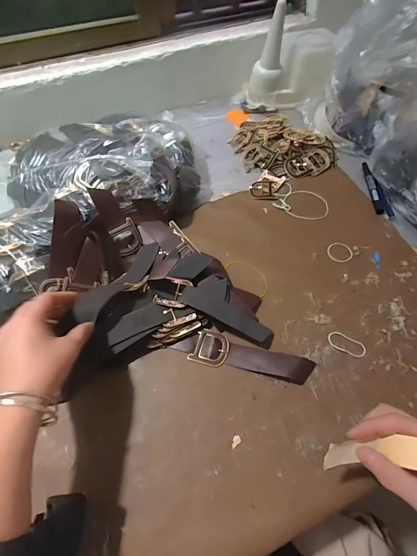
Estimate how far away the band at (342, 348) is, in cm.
41.3
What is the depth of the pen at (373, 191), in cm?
56.3
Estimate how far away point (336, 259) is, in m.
0.491
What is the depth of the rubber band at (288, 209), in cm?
54.8
